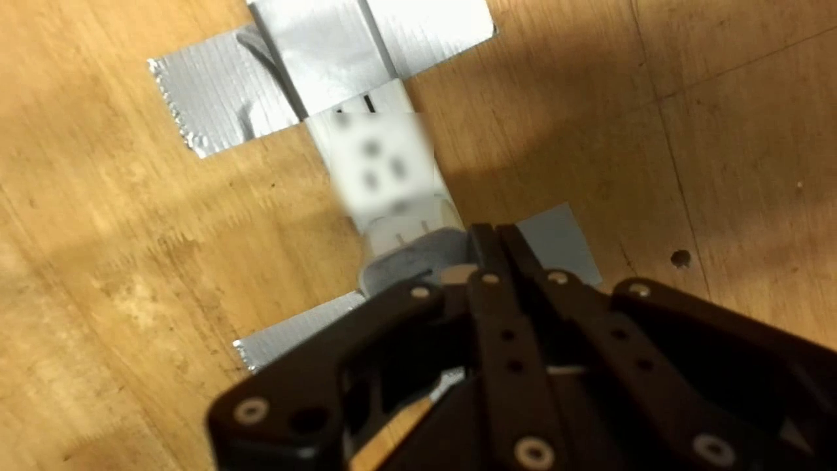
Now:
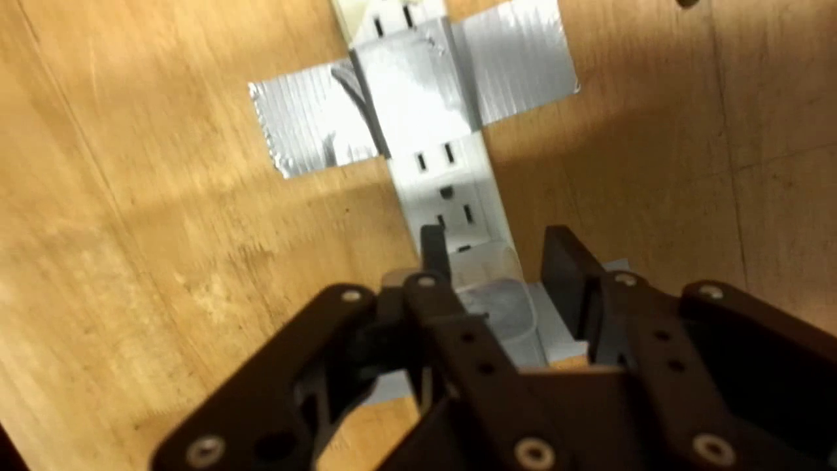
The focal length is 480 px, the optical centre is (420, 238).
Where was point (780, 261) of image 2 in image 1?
[716, 187]
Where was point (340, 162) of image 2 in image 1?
[259, 134]
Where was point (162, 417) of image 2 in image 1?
[95, 442]
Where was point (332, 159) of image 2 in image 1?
[250, 132]
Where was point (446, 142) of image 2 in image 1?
[364, 93]
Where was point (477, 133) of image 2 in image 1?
[396, 81]
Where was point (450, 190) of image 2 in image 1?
[376, 144]
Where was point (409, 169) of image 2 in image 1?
[328, 126]
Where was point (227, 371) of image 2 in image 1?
[163, 381]
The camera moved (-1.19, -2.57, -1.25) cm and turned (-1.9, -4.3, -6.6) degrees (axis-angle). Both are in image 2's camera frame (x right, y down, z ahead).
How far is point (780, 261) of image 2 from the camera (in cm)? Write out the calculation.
In image 1: (716, 187)
Lens distortion: small
Corrected for the turn = (716, 187) rotated by (1.9, 4.3, 6.6) degrees = (774, 206)
Shift in y = 206 - 261 = -55 px
Pixels from centre = 206 - 238 = -32 px
Depth = (focal length * move down - pixels from centre * move ahead) / shift = (480 * (-2.57) - (-32) * (-1.25)) / (-55) = (-1233.6 - 40) / (-55) = -1273.6 / (-55) = 23.2 cm
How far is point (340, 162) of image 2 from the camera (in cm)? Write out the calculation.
In image 1: (259, 134)
Lens distortion: small
Corrected for the turn = (259, 134) rotated by (1.9, 4.3, 6.6) degrees = (311, 104)
Shift in y = 104 - 162 = -58 px
Pixels from centre = 104 - 238 = -134 px
Depth = (focal length * move down - pixels from centre * move ahead) / shift = (480 * (-2.57) - (-134) * (-1.25)) / (-58) = (-1233.6 - 167.5) / (-58) = -1401.1 / (-58) = 24.2 cm
